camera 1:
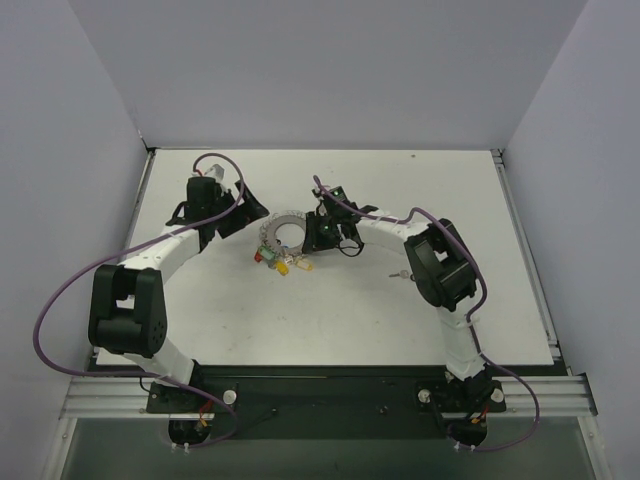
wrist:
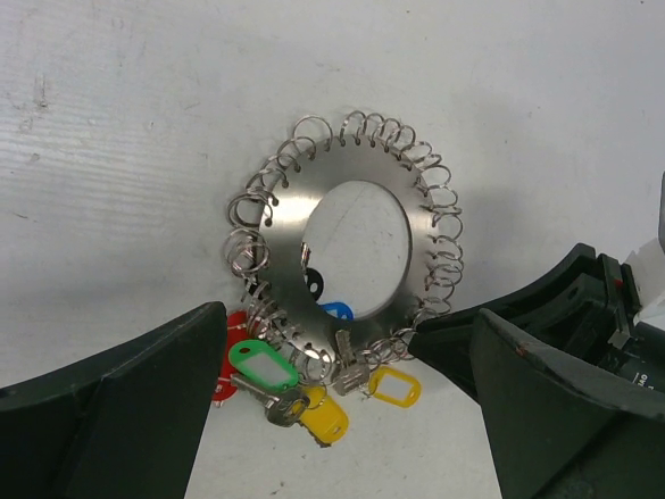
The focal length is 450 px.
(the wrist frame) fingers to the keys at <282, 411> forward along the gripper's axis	0.014 m
